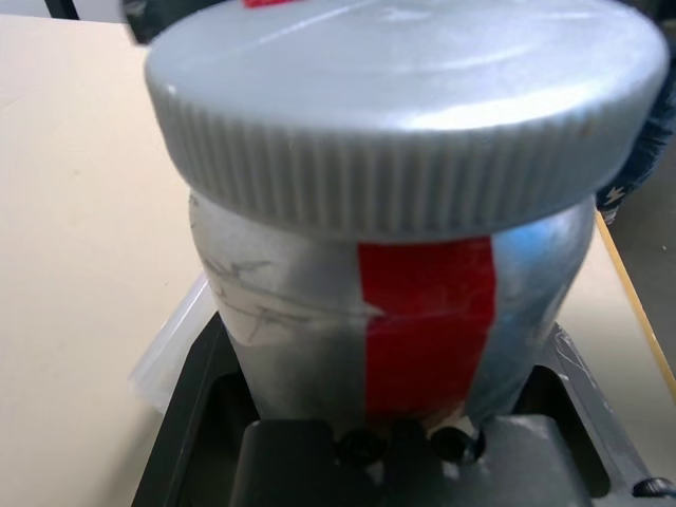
**I'd like the distance from the camera to the surface at (317, 467). [mm] No need to be exact.**
59

**How much further from the camera does the surface at (557, 390) appear to be than the surface at (492, 269)? [mm] No need to be exact.**
23

**distance camera the surface at (526, 89)
[mm] No need to be exact.**
47

**Distance of the surface at (556, 404) from camera < 40 mm? Yes or no?**
No

**So how far away from us is the surface at (256, 290) in this picture? [mm] No need to be exact.**
61

**Measure how far the surface at (557, 390) and the surface at (526, 89) are from each other. [mm] No need to be exact.**
57

